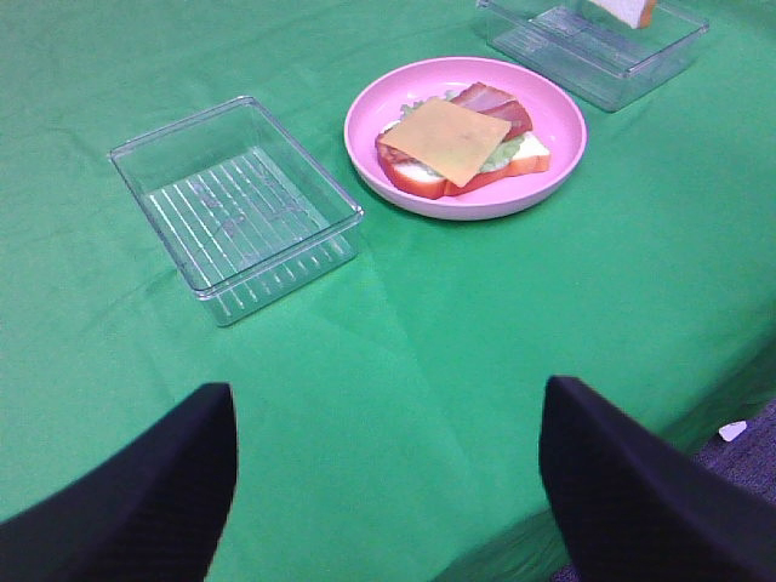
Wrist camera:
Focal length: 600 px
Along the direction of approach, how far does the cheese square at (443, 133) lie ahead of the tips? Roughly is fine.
Around 42 centimeters
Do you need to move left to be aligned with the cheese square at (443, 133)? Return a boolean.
False
